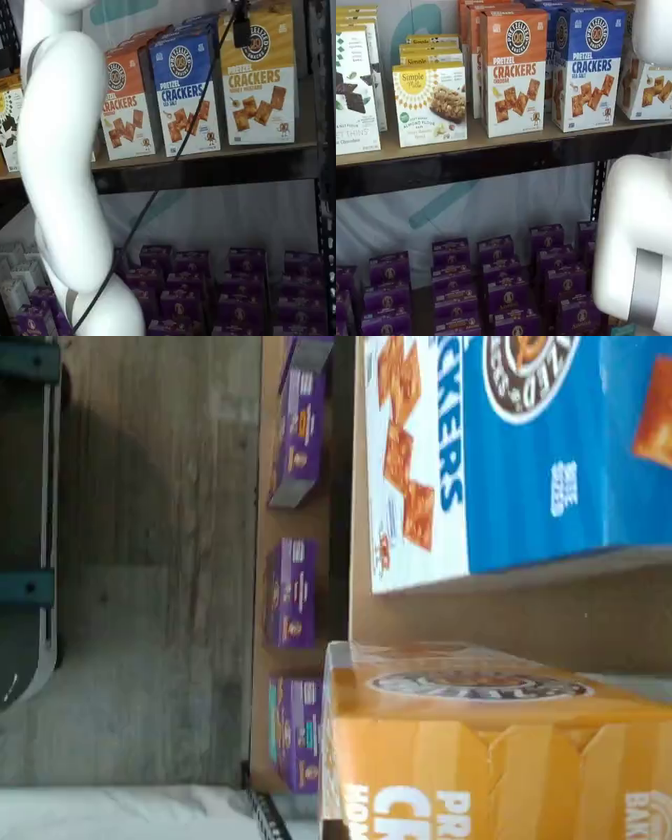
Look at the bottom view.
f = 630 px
straight-line distance the blue carton at (546, 442) to the spot at pixel (605, 406) (centimetres)	2.5
the spot at pixel (637, 669)/the blue carton at (546, 442) closer to camera	blue carton at (546, 442)
range to the spot at pixel (248, 696) (centimetres)	105.8
further back: the spot at pixel (0, 615) or the spot at pixel (259, 759)	spot at pixel (259, 759)
